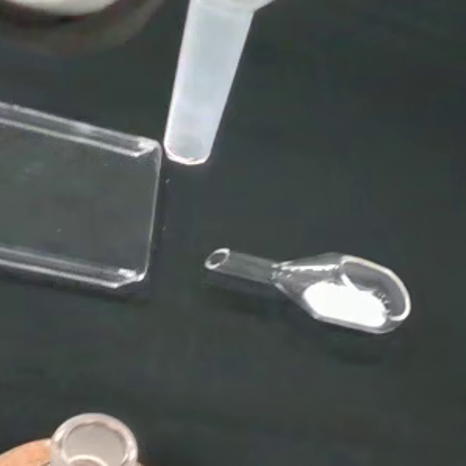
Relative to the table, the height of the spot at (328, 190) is 0 inches.
